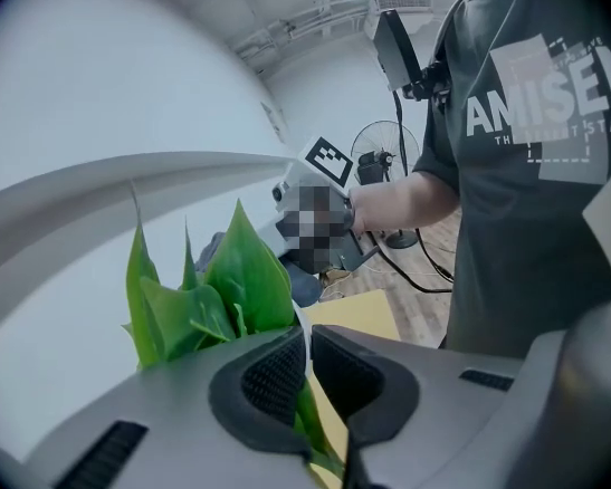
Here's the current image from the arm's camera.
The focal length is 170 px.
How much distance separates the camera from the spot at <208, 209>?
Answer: Around 29.2in
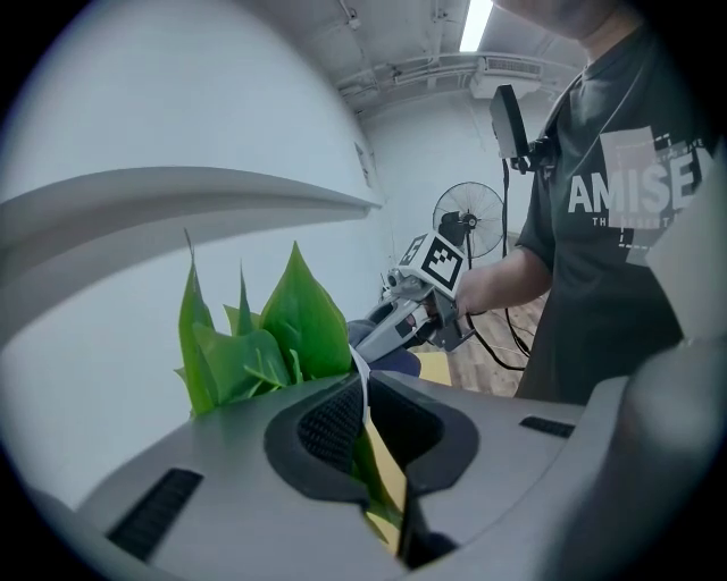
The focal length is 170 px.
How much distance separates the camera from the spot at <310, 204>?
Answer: Around 39.6in
